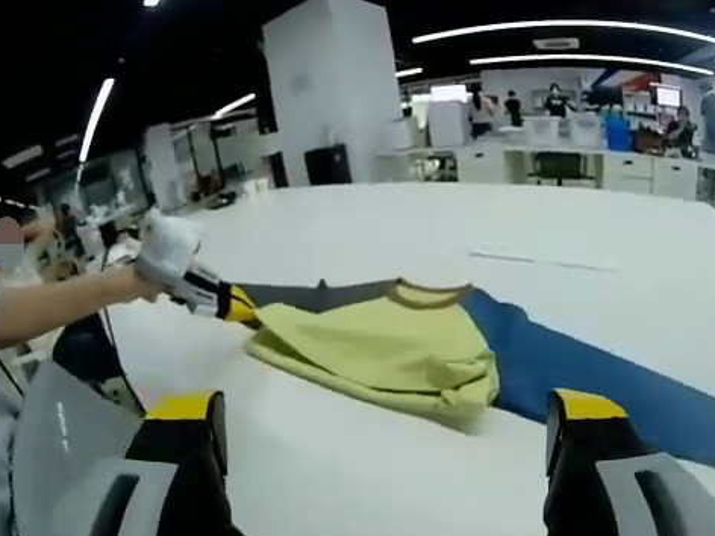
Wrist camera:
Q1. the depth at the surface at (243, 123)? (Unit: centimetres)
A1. 567.3 cm

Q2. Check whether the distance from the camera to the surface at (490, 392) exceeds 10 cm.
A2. yes

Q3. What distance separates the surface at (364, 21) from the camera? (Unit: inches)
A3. 104.7 in

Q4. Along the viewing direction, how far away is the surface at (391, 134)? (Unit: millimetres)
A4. 2679 mm

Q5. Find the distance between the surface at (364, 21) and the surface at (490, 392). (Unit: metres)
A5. 3.616 m

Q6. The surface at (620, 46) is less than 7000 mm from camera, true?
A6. yes

